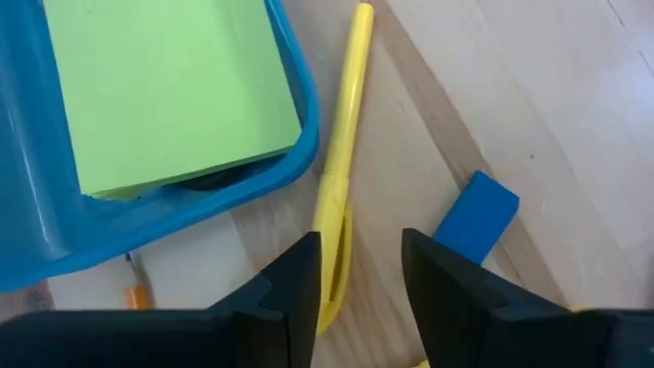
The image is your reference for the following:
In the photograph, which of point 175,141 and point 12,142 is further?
point 12,142

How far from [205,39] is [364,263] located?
0.105 metres

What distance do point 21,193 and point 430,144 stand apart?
0.583 feet

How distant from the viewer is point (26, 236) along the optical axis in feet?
0.457

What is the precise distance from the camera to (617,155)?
12.7cm

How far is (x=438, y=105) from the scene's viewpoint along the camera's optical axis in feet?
0.451

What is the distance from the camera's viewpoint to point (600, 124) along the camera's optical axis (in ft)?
0.426

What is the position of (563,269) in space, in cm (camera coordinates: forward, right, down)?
(12.4, 8.8, 3.1)

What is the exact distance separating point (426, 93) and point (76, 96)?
13.0cm

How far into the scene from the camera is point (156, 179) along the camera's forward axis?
11.1 cm

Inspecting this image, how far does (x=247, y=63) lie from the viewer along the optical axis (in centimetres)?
12.3

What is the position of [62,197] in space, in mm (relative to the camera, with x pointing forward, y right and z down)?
(146, -119, 5)

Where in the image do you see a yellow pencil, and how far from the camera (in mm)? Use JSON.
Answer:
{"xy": [342, 153], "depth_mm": 132}

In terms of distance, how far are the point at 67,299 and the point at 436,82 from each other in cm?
18.4

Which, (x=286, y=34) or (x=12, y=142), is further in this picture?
(x=12, y=142)

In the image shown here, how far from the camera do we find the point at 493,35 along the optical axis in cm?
13.9

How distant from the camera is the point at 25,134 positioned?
151 mm
